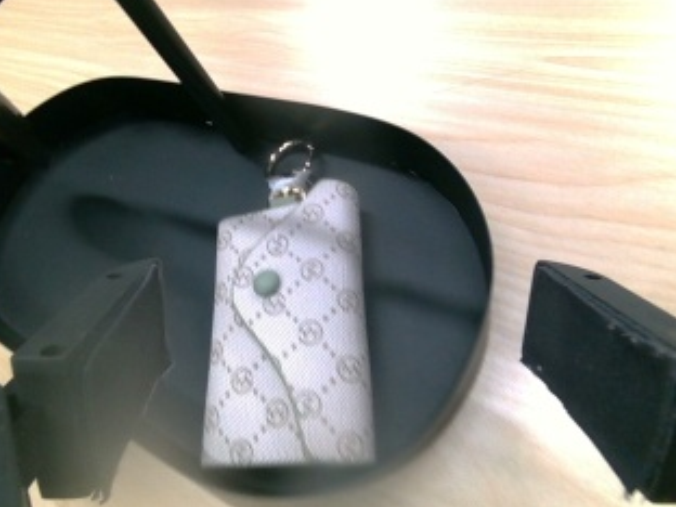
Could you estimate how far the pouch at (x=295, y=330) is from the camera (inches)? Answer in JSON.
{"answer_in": 6.5}
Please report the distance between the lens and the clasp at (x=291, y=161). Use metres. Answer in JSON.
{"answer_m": 0.233}
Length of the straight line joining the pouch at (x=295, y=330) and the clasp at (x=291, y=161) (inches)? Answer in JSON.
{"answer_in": 3.9}
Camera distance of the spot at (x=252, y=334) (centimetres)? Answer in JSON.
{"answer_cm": 16.9}
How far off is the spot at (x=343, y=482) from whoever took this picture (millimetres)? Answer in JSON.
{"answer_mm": 160}
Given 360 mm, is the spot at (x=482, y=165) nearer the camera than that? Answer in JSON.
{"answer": true}
